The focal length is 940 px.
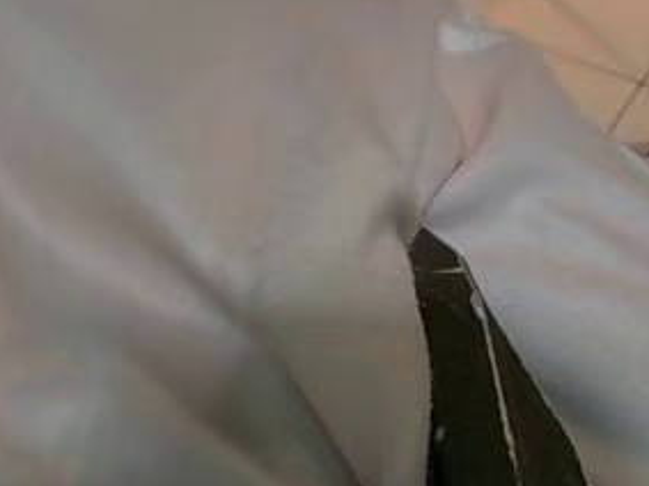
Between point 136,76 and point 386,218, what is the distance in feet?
0.118

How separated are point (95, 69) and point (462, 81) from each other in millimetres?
49

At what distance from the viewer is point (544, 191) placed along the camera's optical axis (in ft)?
0.378

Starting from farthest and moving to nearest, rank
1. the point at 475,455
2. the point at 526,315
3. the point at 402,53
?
the point at 402,53, the point at 526,315, the point at 475,455

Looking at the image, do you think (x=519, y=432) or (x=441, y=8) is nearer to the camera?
(x=519, y=432)

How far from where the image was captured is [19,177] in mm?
102

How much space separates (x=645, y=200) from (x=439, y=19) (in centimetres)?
4.1

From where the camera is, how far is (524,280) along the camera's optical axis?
0.104m

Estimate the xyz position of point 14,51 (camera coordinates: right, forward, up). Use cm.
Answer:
(-4.0, 11.7, 2.4)

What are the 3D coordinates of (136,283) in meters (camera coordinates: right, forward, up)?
(-0.018, 0.091, -0.004)

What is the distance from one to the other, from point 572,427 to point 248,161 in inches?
1.69

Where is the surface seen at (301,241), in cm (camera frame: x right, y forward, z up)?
(-0.2, 9.4, 0.0)

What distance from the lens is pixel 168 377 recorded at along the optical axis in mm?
84

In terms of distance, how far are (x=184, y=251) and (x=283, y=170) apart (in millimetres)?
16

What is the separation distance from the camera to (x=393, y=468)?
0.077 meters

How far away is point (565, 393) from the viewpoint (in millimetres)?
95

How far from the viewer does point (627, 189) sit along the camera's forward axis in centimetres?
11.8

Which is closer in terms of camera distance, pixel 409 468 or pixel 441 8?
pixel 409 468

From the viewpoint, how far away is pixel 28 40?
118mm

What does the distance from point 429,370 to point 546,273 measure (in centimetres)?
3.0

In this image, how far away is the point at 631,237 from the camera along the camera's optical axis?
0.112m

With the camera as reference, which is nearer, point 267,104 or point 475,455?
point 475,455

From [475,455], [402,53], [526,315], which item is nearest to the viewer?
[475,455]
